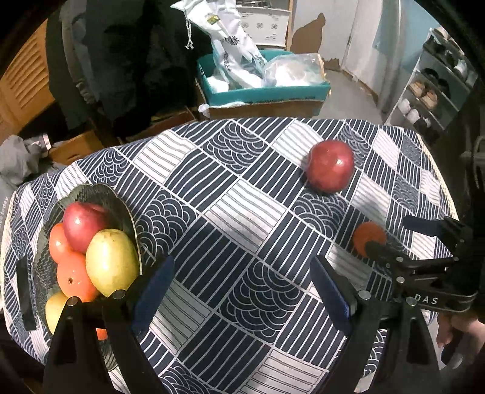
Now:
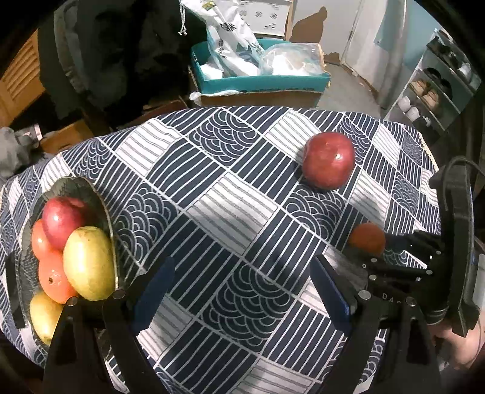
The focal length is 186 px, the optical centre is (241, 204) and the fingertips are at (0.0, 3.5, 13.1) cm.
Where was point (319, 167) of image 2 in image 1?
[322, 172]
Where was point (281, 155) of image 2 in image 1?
[287, 163]
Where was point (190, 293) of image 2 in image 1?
[208, 289]
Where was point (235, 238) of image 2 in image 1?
[248, 238]
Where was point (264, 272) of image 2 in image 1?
[275, 268]
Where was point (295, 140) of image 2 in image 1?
[299, 148]
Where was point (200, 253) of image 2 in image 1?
[217, 252]
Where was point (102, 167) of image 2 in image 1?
[119, 175]
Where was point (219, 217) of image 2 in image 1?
[234, 219]
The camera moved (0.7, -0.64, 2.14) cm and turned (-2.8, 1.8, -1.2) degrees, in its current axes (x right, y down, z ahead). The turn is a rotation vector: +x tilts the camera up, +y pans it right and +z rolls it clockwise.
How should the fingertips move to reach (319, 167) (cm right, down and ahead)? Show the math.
In image 1: (322, 172)
Lens distortion: small
Without the rotation = (322, 172) rotated by (2.8, -1.8, 1.2) degrees = (317, 165)
Disparity in x = 317 - 319 = -2 px, too small to triangulate
Depth by eye: about 18.4 cm
Right of the camera: about 8.4 cm
Down from the camera: about -3.9 cm
From the fingertips = (right, down, depth) - fingertips = (8.4, -3.9, 18.4) - (0.0, 3.5, 13.1) = (8.4, -7.4, 5.3) cm
Between the fingers? no
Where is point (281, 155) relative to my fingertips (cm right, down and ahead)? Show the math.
In image 1: (287, 163)
Lens distortion: small
Without the rotation = (287, 163) rotated by (2.8, -1.8, 1.2) degrees = (282, 155)
Disparity in x = 282 - 281 = 1 px, too small to triangulate
Depth by eye: about 23.8 cm
Right of the camera: about 5.3 cm
Down from the camera: about -6.4 cm
From the fingertips = (right, down, depth) - fingertips = (5.3, -6.4, 23.8) - (0.0, 3.5, 13.1) = (5.3, -9.9, 10.7) cm
Between the fingers? no
